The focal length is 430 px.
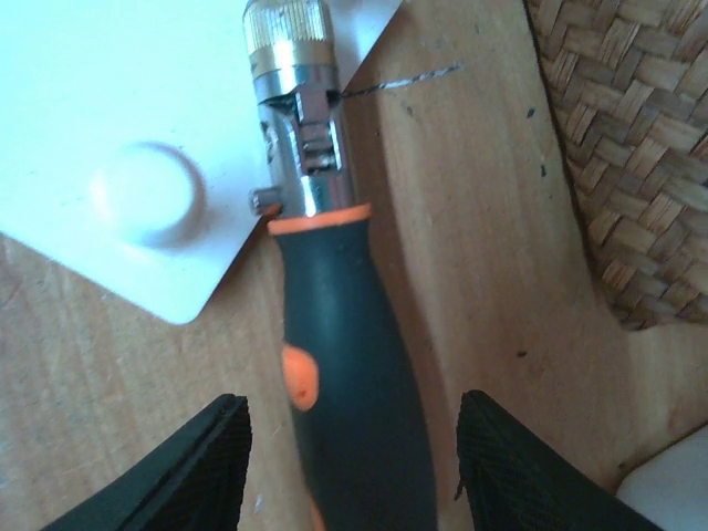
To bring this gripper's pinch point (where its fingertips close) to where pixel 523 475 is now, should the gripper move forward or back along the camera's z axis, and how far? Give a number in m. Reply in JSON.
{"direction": "back", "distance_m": 0.036}

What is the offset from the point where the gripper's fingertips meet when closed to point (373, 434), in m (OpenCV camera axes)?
(0.005, 0.009, 0.010)

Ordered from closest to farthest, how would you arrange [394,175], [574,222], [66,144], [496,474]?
1. [496,474]
2. [66,144]
3. [394,175]
4. [574,222]

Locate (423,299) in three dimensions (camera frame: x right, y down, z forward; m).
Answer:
(0.026, 0.013, 0.152)

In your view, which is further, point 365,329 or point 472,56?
point 472,56

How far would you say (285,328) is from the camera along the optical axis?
11.0 cm

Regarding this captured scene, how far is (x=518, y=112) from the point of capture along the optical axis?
167mm

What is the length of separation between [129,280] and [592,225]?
0.507 ft

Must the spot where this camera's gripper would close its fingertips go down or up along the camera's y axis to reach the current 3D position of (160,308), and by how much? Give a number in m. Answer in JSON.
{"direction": "up", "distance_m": 0.022}

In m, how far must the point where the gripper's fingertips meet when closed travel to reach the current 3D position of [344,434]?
0.013

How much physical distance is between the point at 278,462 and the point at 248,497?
0.043 feet

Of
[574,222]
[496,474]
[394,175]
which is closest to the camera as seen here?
[496,474]

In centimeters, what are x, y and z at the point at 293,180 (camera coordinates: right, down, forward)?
(-1.3, -2.0, 10.2)

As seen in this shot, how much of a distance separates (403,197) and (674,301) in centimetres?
9.7

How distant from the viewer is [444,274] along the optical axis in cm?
15.5

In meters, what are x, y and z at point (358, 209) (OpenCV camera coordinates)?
(0.002, -0.013, 0.105)

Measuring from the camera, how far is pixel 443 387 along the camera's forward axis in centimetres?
15.6

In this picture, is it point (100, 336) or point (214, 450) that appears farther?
point (100, 336)

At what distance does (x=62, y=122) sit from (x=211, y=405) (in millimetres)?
73

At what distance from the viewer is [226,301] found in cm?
12.7

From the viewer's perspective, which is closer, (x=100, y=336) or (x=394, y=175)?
(x=100, y=336)

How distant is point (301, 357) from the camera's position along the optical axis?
106mm

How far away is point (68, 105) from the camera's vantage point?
0.097 metres

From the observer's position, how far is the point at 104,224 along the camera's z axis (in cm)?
10.1

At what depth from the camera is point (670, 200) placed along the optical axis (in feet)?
0.435

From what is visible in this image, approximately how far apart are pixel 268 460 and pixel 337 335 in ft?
0.187

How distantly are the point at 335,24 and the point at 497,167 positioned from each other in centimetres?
8.0
